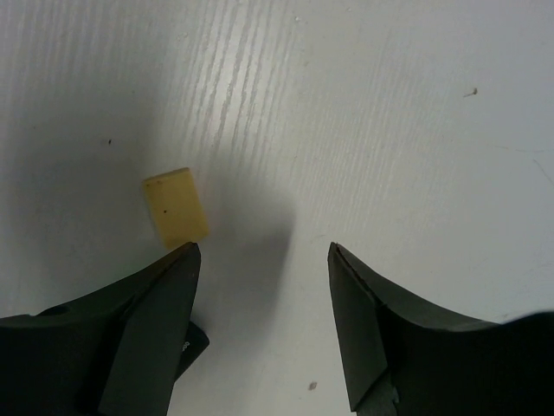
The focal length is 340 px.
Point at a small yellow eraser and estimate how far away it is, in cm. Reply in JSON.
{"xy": [171, 195], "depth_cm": 15.1}
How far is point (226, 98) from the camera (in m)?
0.16
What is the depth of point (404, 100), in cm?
18.6
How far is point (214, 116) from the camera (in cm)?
15.8
